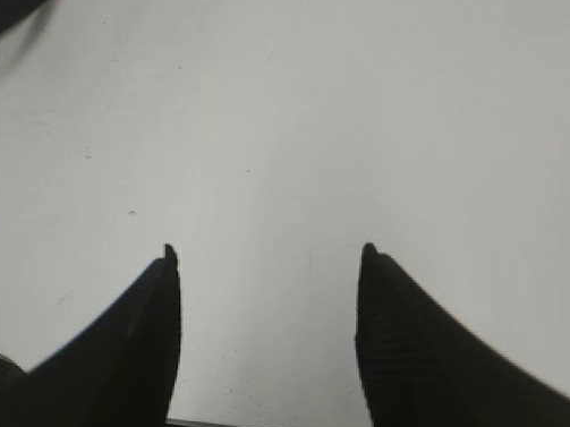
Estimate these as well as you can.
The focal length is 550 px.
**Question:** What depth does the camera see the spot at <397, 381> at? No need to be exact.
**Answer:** 4 in

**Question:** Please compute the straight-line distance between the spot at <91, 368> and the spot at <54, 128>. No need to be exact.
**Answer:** 14 in

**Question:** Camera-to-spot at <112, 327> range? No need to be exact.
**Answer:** 4 in

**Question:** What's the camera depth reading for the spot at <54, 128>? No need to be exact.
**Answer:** 16 in

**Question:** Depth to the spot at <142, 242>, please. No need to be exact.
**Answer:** 14 in

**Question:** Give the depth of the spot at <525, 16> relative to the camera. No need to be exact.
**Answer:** 20 in

